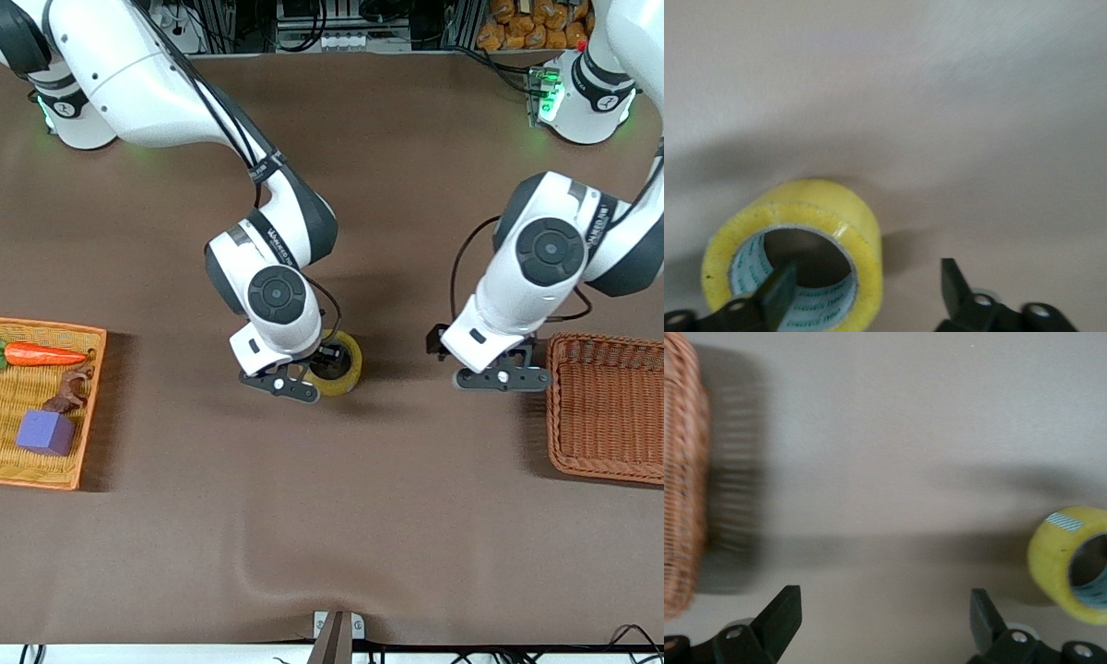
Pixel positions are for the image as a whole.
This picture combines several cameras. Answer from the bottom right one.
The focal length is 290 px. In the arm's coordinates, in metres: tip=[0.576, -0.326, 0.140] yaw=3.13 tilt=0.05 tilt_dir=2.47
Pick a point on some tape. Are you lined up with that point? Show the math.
Tape: at (1087, 562)
Where the gripper would land: (889, 538)
Gap right in the picture ≈ 0.220 m
Gap up in the picture ≈ -0.034 m
Picture right, in the arm's axes = (cos(yaw), sin(yaw)) = (cos(3.13), sin(3.13)) = (-1.000, 0.012)
Picture up, in the arm's axes = (-sin(yaw), cos(yaw)) = (-0.012, -1.000)
Move = gap right × picture right + gap up × picture up = 0.220 × (-1.000, 0.012) + (-0.034) × (-0.012, -1.000) = (-0.220, 0.037) m
Goal = tip + move = (0.576, -0.326) + (-0.220, 0.037) = (0.356, -0.289) m
Distance to move = √((-0.220)² + 0.037²) = 0.223 m
Lined up (within 0.02 m)? 0.223 ≥ 0.02, so no
